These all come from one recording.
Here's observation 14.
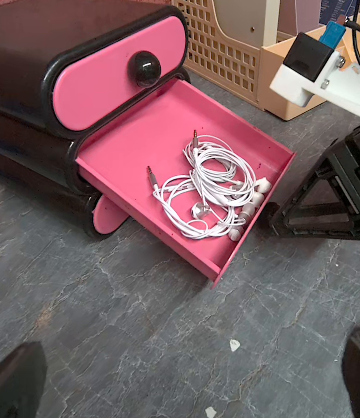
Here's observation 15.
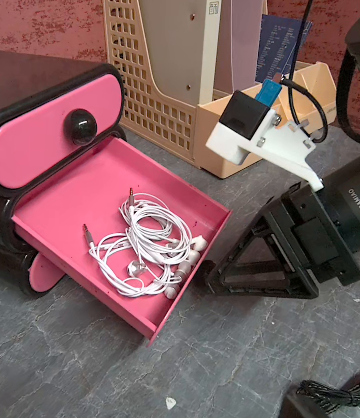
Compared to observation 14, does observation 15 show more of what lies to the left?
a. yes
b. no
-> b
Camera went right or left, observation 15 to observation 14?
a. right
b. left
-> b
